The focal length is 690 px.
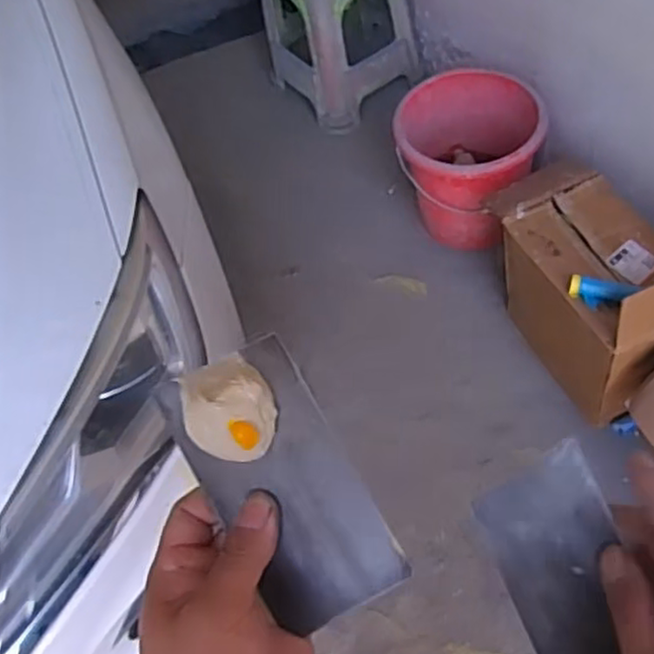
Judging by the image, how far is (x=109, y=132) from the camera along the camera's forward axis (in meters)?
1.036

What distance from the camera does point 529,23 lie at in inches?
67.52

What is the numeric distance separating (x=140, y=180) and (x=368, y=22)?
1768mm

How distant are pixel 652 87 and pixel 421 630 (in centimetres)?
123.7

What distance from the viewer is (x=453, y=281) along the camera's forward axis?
185.3 centimetres

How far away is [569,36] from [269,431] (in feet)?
5.259

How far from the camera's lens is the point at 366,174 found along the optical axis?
96.09 inches

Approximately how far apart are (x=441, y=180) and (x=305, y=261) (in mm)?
466

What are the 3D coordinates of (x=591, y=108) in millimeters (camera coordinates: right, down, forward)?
(657, -533, 1633)

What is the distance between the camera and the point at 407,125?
186.8cm

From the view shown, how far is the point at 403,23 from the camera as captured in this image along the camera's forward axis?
2.221m

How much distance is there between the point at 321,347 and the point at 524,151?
727mm

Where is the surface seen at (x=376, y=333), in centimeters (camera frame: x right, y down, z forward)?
(14.8, 2.2, 186.8)

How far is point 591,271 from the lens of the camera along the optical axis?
1.380 m

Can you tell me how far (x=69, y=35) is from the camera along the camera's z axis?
44.81 inches

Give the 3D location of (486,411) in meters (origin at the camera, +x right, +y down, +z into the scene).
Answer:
(0.423, 0.221, 1.733)

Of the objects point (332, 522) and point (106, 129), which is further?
point (106, 129)

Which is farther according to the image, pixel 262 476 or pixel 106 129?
pixel 106 129

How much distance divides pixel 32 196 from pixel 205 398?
72.5cm

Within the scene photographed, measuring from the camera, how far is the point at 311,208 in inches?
99.79
